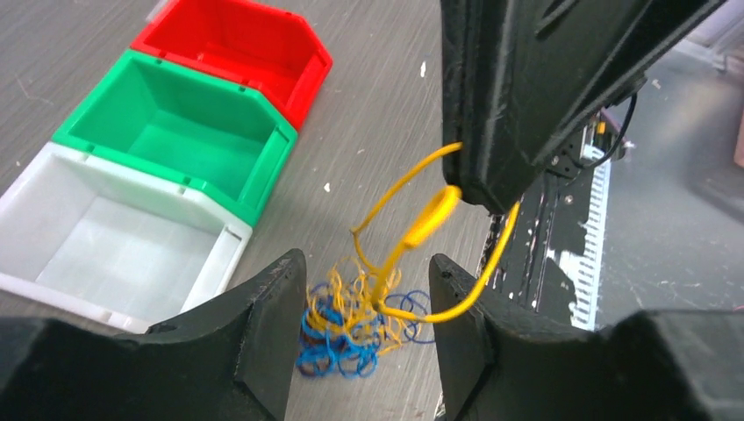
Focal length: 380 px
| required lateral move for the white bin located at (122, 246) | Left |
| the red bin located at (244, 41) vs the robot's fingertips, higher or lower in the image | Higher |
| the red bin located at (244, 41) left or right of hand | Left |
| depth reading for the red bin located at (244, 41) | 47.4 cm |
